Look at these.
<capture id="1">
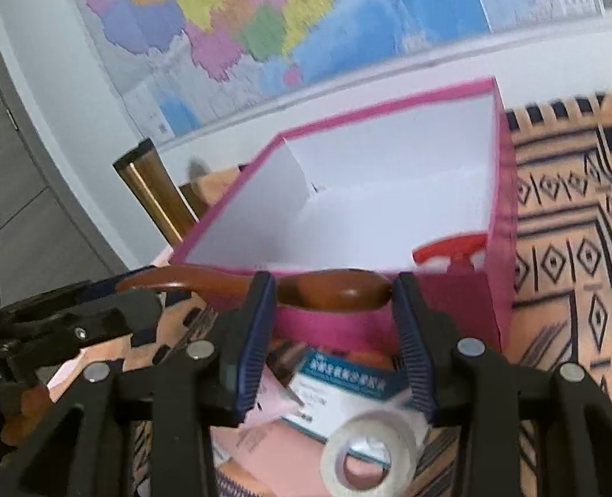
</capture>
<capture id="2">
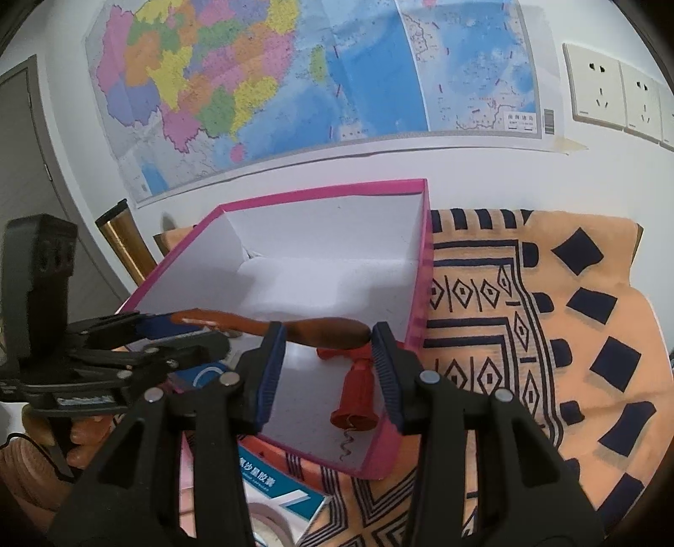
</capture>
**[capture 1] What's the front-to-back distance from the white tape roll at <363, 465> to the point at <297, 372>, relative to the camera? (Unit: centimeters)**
7.7

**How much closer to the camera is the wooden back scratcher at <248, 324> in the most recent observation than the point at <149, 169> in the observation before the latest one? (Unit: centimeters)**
39.7

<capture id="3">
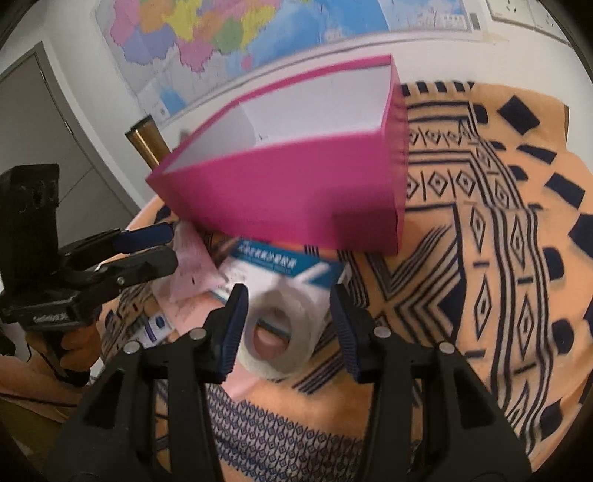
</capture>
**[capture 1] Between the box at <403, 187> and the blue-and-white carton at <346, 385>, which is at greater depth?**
box

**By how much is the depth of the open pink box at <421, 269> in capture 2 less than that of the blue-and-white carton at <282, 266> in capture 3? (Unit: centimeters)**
3.3

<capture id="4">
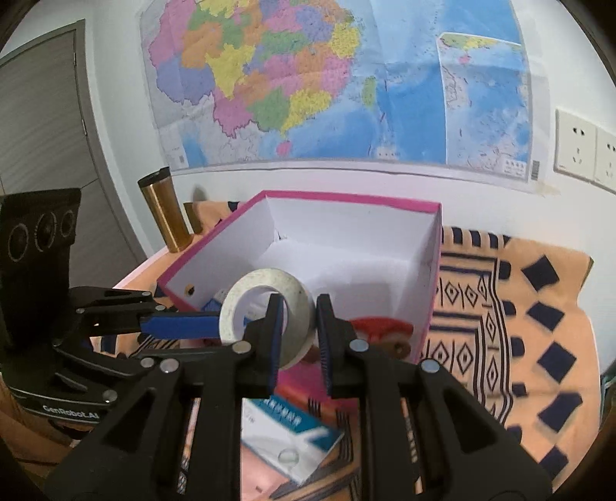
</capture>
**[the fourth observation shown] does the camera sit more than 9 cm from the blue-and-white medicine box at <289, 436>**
yes

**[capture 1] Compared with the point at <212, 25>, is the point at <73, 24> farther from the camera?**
yes

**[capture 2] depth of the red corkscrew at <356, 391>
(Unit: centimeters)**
18.1

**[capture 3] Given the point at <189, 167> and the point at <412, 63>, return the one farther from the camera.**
point at <412, 63>

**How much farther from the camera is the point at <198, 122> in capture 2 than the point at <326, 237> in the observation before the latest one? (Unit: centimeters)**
15.8

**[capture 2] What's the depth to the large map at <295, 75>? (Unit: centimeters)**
24.7

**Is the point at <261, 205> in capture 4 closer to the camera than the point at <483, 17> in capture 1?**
no

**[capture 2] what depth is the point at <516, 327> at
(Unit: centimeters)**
19.5

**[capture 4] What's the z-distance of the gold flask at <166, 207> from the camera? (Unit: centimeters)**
47.3

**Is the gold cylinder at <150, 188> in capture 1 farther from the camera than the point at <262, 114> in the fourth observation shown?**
yes

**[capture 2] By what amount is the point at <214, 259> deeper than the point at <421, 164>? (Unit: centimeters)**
8.8

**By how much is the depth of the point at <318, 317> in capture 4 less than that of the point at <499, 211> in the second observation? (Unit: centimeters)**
12.4

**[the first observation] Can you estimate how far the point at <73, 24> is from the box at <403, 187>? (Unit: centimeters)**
87.7

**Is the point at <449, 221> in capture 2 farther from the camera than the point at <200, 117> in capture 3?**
no

